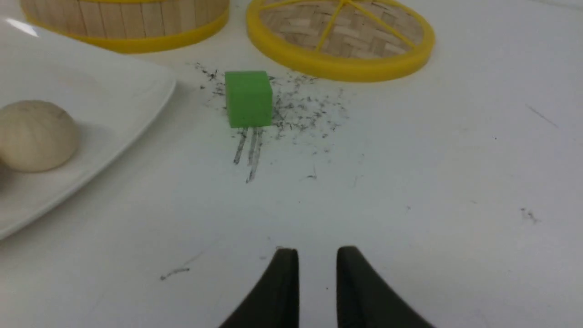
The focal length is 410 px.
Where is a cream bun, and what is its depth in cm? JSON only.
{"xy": [37, 136], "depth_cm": 25.9}
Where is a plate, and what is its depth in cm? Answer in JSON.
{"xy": [114, 96], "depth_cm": 34.9}
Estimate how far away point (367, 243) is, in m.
0.269
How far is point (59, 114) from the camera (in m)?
0.274
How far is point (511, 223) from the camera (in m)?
0.294
